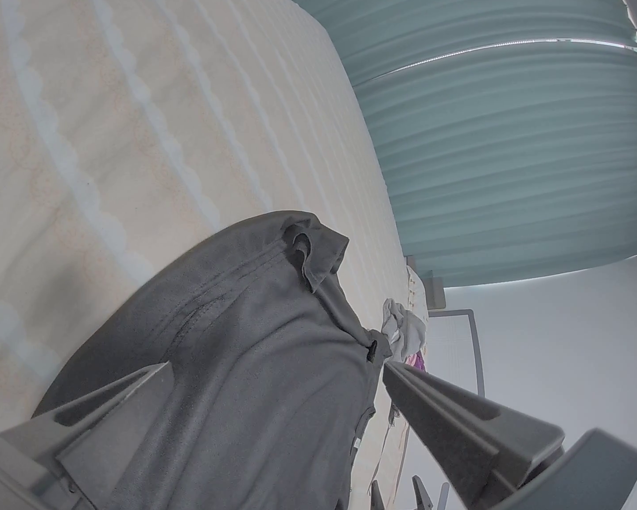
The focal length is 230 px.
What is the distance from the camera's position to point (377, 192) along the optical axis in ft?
2.99

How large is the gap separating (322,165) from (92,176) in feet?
1.20

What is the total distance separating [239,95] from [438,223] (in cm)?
175.1

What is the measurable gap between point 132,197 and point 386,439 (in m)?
0.99

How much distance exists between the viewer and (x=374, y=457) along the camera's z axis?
1.813 ft

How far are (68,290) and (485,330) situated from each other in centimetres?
196.7

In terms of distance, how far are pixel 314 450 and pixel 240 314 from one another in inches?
9.60

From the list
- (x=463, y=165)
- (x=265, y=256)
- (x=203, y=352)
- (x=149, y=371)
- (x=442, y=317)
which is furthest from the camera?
(x=442, y=317)

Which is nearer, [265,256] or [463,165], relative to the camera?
[265,256]

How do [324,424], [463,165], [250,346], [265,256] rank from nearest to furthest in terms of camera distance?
1. [250,346]
2. [265,256]
3. [324,424]
4. [463,165]

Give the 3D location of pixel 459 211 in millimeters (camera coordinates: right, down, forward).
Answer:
(1029, -312, 1552)

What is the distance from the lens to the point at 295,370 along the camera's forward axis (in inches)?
9.63

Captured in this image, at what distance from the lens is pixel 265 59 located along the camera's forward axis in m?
0.28

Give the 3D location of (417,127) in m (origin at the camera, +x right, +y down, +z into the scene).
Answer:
(0.652, -0.804, 1.330)

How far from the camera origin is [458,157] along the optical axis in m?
1.35

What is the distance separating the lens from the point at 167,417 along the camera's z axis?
0.10 meters

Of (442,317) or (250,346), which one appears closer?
(250,346)

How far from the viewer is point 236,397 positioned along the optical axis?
6.35 inches

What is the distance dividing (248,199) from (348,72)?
152.3cm

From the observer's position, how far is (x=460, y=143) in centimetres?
129.7

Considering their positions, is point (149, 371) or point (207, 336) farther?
point (207, 336)

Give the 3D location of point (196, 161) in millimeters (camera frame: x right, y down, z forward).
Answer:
(-97, -78, 162)

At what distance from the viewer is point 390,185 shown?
5.294 ft
